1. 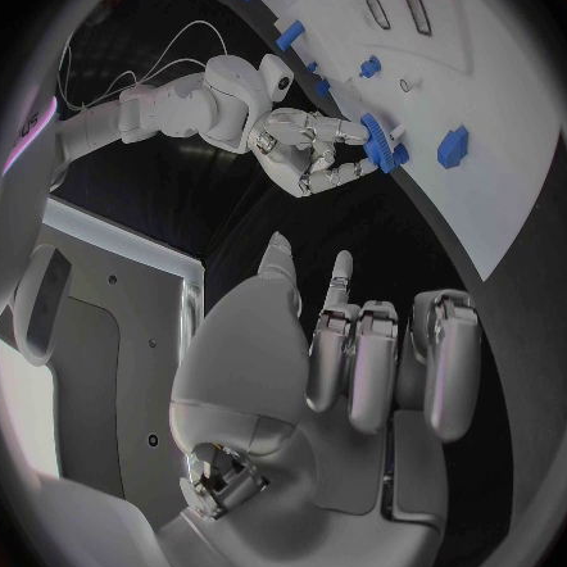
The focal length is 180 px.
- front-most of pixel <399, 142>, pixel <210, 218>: pixel <399, 142>
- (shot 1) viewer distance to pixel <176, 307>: 4.8 ft
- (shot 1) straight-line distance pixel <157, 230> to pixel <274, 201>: 4.1 ft
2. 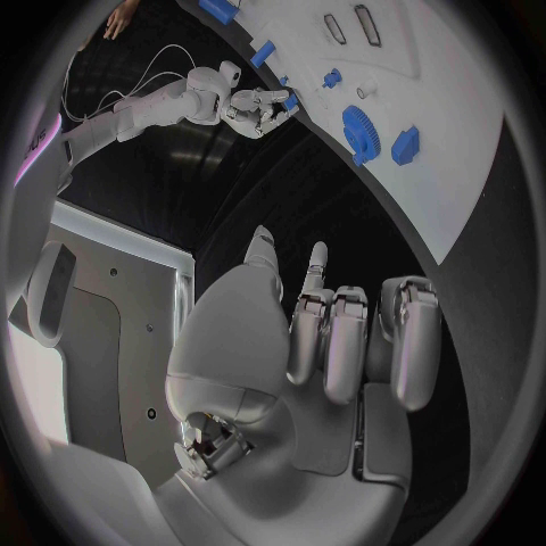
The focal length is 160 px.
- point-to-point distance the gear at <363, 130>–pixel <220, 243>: 4.1 ft
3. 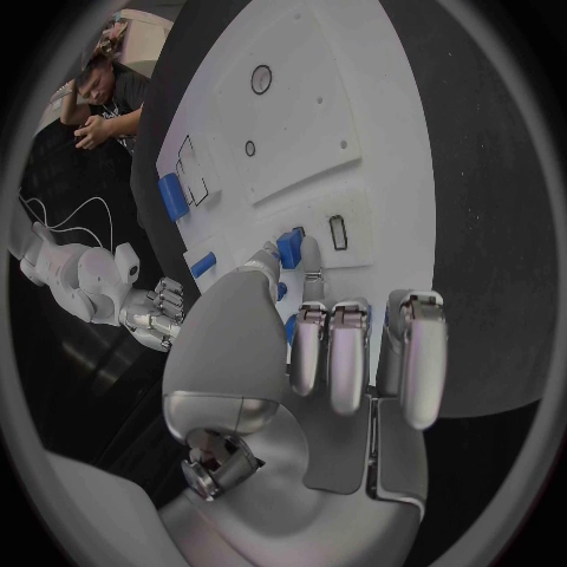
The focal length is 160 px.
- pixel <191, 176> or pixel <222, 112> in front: pixel <222, 112>
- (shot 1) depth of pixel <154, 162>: 3.0 ft
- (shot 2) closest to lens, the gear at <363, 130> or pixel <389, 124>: pixel <389, 124>
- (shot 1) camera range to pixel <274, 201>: 3.1 ft
